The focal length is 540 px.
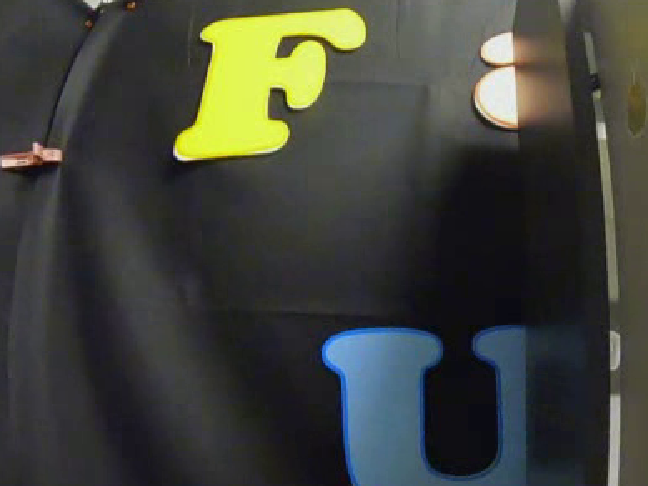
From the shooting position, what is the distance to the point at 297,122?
0.784 meters

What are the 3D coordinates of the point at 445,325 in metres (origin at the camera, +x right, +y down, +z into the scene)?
(0.155, 0.120, 0.663)

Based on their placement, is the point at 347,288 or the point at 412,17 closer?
the point at 347,288

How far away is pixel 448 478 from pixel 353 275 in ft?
1.079

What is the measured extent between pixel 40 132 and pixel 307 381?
663 mm

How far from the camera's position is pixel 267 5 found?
869 millimetres

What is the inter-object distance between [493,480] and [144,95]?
2.850 ft

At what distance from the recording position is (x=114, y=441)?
700mm

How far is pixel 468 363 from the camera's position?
64.0cm

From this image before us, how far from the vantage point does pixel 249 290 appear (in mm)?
726

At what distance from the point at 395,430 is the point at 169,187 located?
51.9cm

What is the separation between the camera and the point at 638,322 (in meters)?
0.284

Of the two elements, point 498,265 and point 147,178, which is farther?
point 147,178

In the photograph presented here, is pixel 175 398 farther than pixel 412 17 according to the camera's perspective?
No

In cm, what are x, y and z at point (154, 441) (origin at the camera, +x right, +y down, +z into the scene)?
(-26.0, 30.3, 69.3)

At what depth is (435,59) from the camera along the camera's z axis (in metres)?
0.787

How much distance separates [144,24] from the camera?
2.997 feet

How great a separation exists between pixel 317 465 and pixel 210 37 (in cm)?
79.4

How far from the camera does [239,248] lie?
74.4cm

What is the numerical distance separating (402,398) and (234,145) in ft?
1.579

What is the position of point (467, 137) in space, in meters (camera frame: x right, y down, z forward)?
(0.196, -0.178, 0.737)
